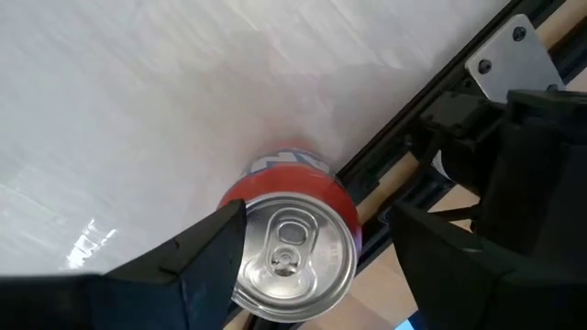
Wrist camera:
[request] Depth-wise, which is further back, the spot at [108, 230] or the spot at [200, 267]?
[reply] the spot at [108, 230]
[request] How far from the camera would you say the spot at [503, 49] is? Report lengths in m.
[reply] 0.201 m
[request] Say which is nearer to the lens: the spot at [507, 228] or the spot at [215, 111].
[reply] the spot at [507, 228]
